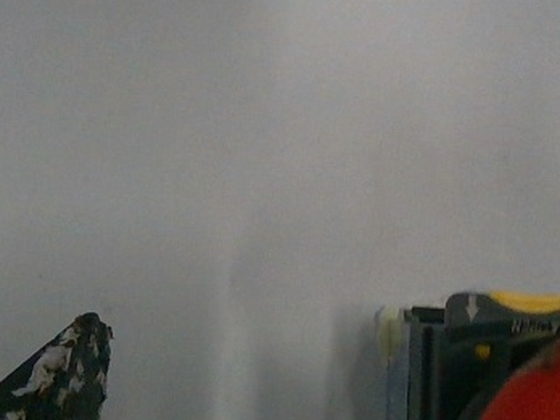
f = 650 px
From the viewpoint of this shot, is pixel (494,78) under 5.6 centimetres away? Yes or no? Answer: No.
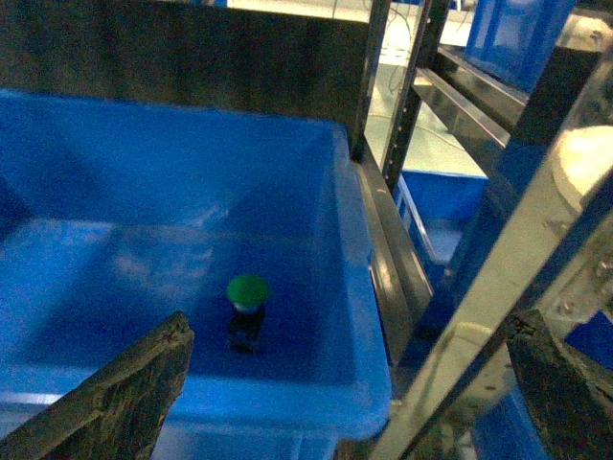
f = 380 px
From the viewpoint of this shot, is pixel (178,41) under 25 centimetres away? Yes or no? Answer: No.
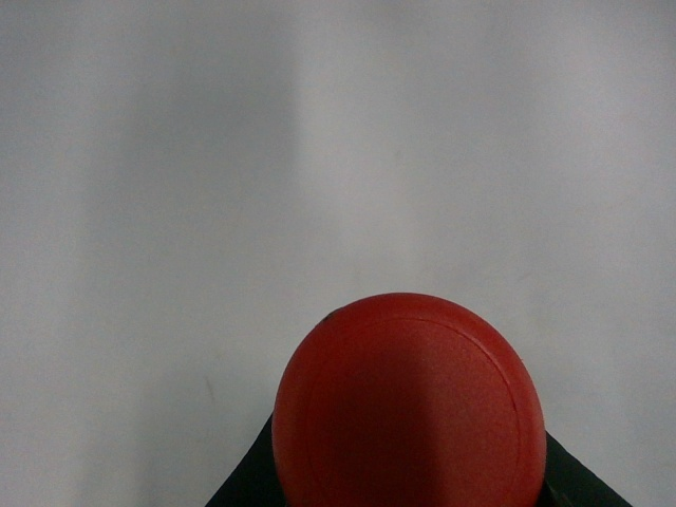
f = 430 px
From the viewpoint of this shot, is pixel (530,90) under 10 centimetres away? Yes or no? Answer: No.
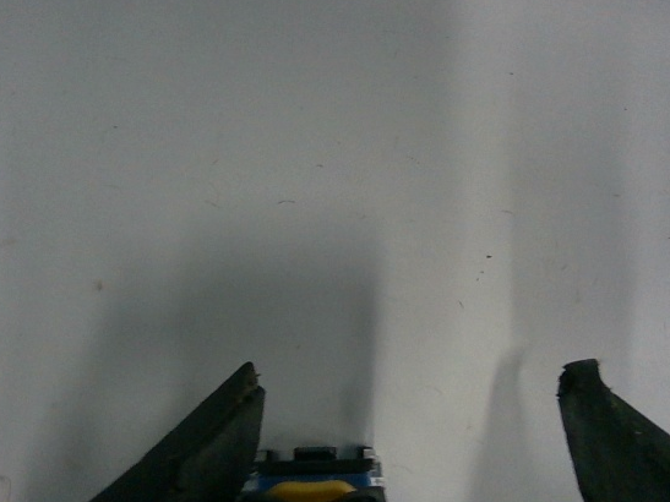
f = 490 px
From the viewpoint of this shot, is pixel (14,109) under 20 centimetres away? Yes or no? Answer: Yes.
